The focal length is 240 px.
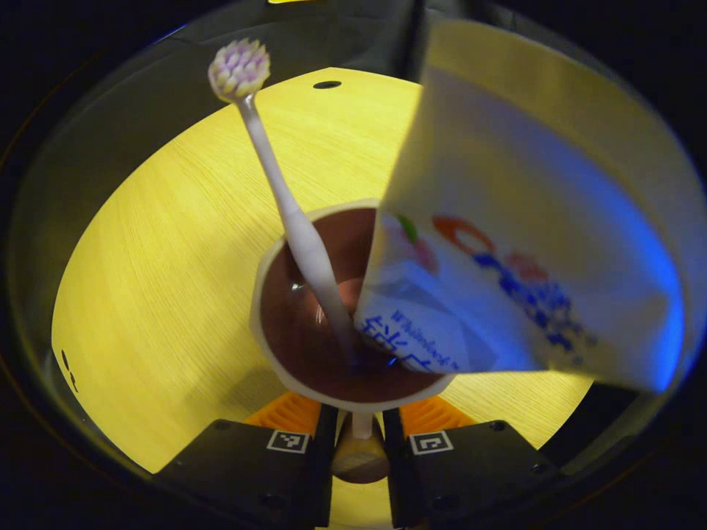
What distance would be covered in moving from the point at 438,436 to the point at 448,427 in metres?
0.01

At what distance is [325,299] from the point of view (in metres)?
0.10

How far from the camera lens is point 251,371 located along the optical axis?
0.532 feet

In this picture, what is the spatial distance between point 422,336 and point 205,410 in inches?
8.85

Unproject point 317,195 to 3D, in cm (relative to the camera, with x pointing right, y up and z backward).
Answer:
(-3.6, 7.9, -22.4)

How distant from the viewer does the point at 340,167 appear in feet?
0.78

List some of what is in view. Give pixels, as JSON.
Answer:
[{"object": "toothbrush", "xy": [283, 206]}, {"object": "toothpaste tube", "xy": [518, 243]}, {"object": "cup", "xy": [304, 324]}]

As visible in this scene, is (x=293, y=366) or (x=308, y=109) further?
(x=308, y=109)

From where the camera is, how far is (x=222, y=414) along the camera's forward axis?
14.6 cm

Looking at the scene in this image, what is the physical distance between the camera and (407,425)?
0.07 m

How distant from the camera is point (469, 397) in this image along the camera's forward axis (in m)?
0.15

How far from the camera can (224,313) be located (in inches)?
7.13

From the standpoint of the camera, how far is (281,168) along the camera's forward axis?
23.8cm

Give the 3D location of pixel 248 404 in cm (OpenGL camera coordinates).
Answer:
(-9.0, -13.2, -15.1)

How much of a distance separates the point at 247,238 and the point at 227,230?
28mm

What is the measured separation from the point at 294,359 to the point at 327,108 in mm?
370

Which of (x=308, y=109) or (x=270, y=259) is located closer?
(x=270, y=259)
